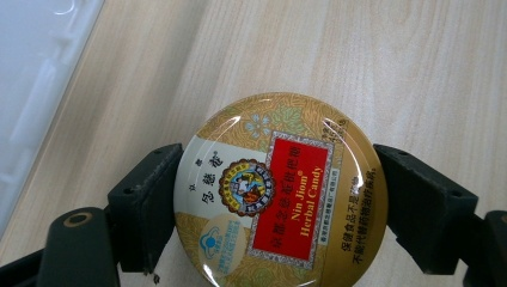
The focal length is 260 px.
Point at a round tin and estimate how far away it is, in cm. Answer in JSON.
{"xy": [280, 194], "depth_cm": 7.7}
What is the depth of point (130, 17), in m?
0.122
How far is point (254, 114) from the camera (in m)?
0.080
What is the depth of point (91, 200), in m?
0.107
